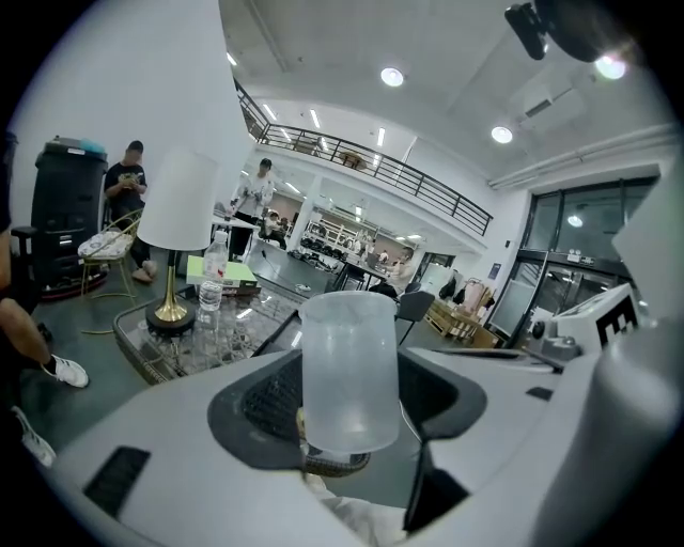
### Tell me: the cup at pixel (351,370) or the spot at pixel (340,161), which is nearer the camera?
The cup at pixel (351,370)

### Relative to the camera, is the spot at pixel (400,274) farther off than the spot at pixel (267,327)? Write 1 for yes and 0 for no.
1

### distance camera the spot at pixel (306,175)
4.1 m

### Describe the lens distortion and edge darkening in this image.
Strong fisheye distortion with black corners

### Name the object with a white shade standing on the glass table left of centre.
A table lamp with a gold base

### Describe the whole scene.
A wide-angle view shows a large indoor workspace with white walls, ceiling lights and a railed upper level. A translucent cylindrical container is at the front, with a glass-topped table holding a lamp and a plastic bottle to its left. Several people are sitting or standing around the room, and there are large dark-framed windows on the right.

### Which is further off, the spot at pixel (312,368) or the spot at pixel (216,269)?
The spot at pixel (216,269)

